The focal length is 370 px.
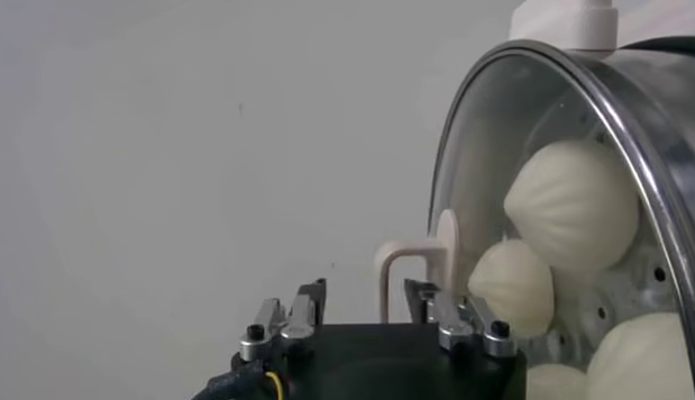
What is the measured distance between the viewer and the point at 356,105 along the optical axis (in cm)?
51.5

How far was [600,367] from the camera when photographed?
0.527ft

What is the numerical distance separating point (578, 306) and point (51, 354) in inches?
25.21

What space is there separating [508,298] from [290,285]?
319 mm

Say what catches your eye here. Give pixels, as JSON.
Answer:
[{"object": "round glass lid", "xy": [469, 150]}]

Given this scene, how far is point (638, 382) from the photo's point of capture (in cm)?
13.8

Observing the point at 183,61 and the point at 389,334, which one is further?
the point at 183,61

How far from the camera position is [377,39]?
1.695ft

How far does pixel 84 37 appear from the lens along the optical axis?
1.697ft

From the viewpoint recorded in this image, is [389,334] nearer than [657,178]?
No

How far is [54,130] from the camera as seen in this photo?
51.5 centimetres

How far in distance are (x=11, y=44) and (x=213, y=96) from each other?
0.982 feet

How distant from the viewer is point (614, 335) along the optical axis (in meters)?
0.16

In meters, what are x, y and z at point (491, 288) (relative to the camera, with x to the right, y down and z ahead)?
(0.109, 0.067, 0.282)

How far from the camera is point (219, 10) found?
516 mm

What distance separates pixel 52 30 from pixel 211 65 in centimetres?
23.5

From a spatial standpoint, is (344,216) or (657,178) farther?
(344,216)

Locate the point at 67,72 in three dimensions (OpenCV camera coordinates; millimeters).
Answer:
(-395, -180, 517)
